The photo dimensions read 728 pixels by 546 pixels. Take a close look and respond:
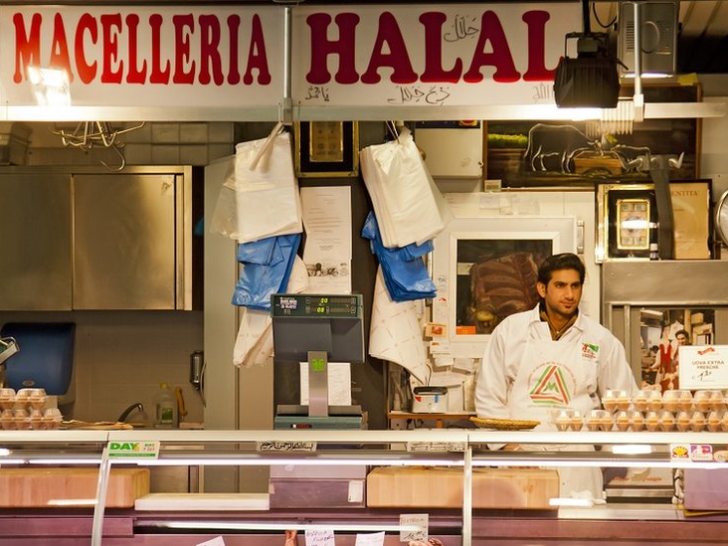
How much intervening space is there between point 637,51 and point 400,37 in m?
0.95

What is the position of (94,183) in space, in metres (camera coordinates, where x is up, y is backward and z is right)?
(0.58, -6.67, -1.73)

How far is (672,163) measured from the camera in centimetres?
645

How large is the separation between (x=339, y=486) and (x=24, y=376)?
12.7 ft

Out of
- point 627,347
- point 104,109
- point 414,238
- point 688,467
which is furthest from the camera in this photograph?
point 627,347

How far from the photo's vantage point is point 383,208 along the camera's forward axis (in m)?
5.05

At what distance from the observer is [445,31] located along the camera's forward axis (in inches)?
167

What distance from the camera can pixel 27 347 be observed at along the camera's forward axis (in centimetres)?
681

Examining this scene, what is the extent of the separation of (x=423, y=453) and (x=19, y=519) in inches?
56.0

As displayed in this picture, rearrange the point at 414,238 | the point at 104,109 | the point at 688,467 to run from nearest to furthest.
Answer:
the point at 688,467
the point at 104,109
the point at 414,238

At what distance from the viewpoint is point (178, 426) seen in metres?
6.85

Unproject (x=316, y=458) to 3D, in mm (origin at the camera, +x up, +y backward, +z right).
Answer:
(-629, -3519, -160)

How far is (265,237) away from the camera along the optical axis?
4905mm

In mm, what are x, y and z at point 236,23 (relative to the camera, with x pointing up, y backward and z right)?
(1032, -4294, -528)

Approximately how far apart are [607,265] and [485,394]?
5.00ft

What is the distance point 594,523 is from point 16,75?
9.47ft

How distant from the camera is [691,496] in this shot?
11.4 feet

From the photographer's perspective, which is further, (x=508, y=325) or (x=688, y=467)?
(x=508, y=325)

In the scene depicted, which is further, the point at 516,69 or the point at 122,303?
the point at 122,303

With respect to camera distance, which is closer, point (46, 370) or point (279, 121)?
point (279, 121)

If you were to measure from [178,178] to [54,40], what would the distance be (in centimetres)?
235

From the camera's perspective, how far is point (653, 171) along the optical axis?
21.0ft

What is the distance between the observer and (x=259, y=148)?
490cm
